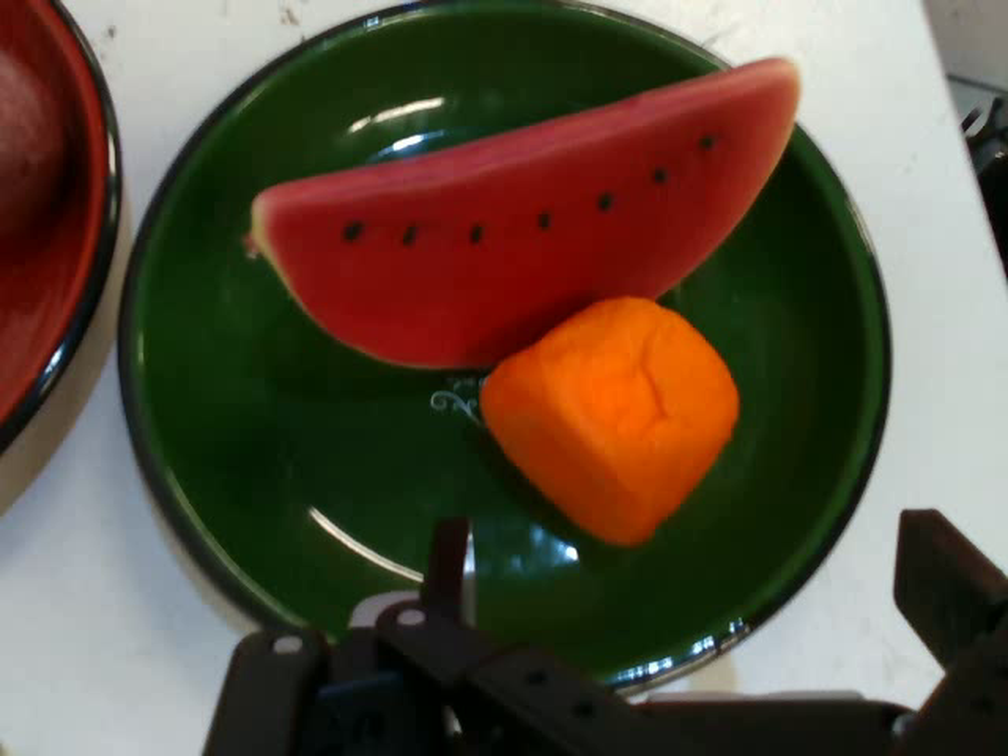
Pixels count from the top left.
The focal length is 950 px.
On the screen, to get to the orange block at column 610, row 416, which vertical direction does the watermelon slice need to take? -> Down
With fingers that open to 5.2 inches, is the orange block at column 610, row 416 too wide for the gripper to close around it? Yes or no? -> No
